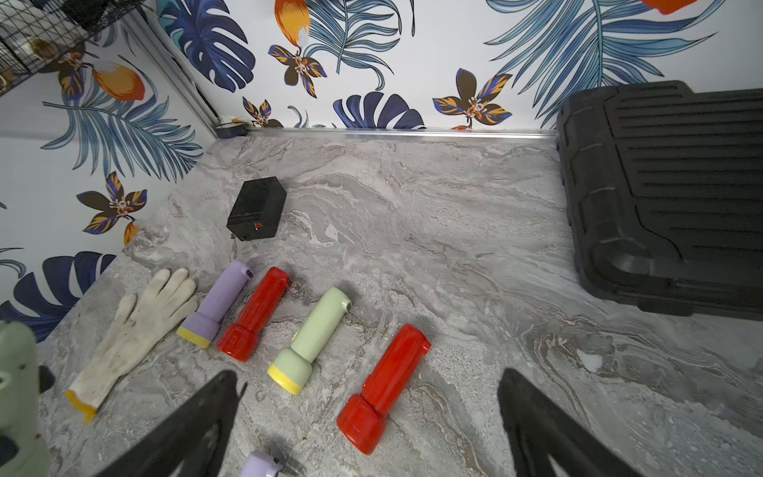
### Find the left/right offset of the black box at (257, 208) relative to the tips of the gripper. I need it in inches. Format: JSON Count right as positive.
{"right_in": -7.7}

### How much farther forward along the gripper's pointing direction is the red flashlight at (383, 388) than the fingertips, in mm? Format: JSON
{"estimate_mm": 119}

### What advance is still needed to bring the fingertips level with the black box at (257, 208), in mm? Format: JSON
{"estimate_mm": 364}

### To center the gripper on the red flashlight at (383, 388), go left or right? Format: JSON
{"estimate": "right"}

